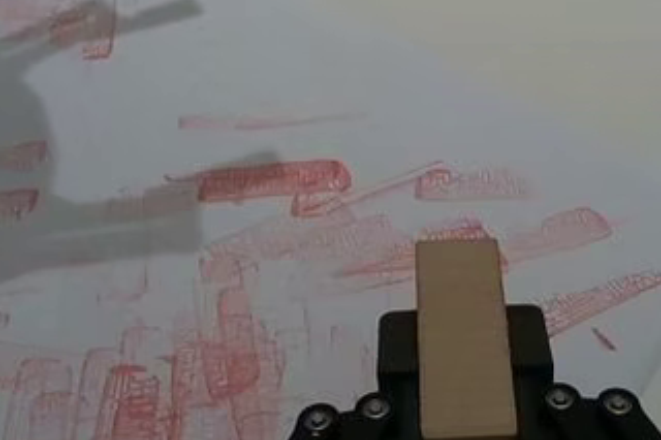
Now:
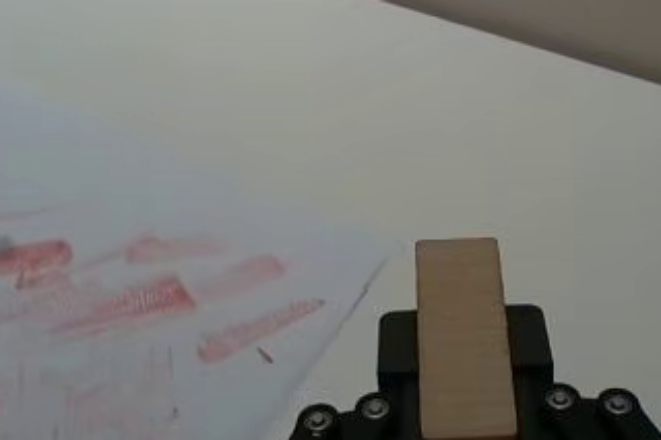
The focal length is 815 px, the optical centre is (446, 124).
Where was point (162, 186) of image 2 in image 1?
[445, 107]
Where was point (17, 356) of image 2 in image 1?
[301, 300]
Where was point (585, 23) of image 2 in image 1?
out of view
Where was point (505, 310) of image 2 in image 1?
on the gripper
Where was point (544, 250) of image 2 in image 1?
out of view
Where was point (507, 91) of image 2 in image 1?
out of view
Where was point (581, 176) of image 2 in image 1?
out of view
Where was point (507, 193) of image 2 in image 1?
out of view
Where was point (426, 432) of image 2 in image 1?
on the gripper
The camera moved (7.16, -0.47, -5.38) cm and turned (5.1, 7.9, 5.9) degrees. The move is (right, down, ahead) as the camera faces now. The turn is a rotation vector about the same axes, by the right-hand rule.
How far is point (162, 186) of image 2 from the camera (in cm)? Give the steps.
Same point in image 1: (445, 107)
Lens distortion: small
With the camera's turn undone = (445, 107) rotated by (-5.1, -7.9, -5.9) degrees = (334, 186)
Shift in x = 334 - 162 = 172 px
Pixels from centre = 334 - 446 = -112 px
Depth = (focal length · move right - pixels from centre · move ahead) / shift = (815 · 7.16 - (-112) · (-5.38)) / 172 = (5835.4 - 602.56) / 172 = 5232.84 / 172 = 30.4 cm
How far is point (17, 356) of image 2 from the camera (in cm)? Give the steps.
Same point in image 1: (301, 300)
Lens distortion: small
With the camera's turn undone = (301, 300) rotated by (-5.1, -7.9, -5.9) degrees = (200, 406)
Shift in x = 200 - 17 = 183 px
Pixels from centre = 200 - 446 = -246 px
Depth = (focal length · move right - pixels from centre · move ahead) / shift = (815 · 7.16 - (-246) · (-5.38)) / 183 = (5835.4 - 1323.48) / 183 = 4511.92 / 183 = 24.7 cm
